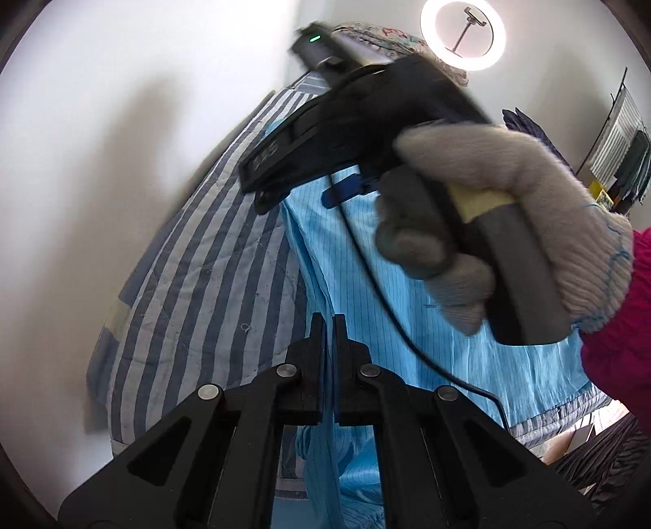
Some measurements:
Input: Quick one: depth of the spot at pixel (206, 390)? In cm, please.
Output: 6.7
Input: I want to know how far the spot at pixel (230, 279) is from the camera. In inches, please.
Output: 10.1
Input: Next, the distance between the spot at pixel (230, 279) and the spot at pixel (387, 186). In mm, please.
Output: 203
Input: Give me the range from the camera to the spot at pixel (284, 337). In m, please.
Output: 0.234
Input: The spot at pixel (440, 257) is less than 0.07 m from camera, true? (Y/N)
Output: N
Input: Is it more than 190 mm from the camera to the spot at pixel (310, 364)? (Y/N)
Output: N
